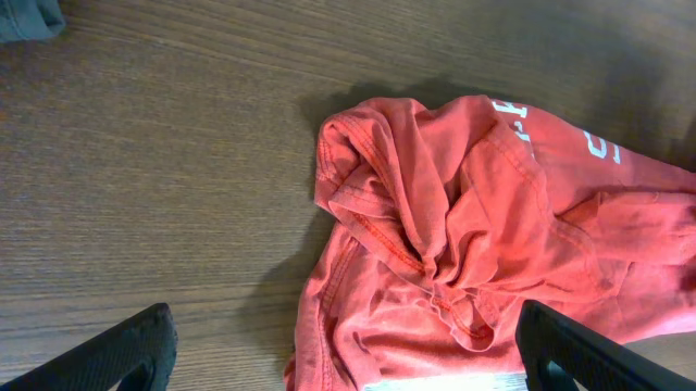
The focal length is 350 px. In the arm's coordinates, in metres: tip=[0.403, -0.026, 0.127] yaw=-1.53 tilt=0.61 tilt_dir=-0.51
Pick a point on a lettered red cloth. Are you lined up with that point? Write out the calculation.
Lettered red cloth: at (498, 210)
Where the gripper would land if lowered straight down: (271, 259)
Error right in the picture ~ 0.144 m
Error up in the picture ~ 0.033 m
Picture right, in the arm's axes = (cos(yaw), sin(yaw)) = (cos(-1.53), sin(-1.53)) = (0.041, -0.999)
Picture up, in the arm's axes = (-sin(yaw), cos(yaw)) = (0.999, 0.041)
Move = error right * picture right + error up * picture up = 0.144 * (0.041, -0.999) + 0.033 * (0.999, 0.041) = (0.039, -0.143) m
New position = tip + move = (0.403, -0.026) + (0.039, -0.143) = (0.442, -0.169) m
Distance to move = sqrt(0.039**2 + (-0.143)**2) = 0.148 m
Lined up (within 0.02 m)? 0.148 >= 0.02, so no
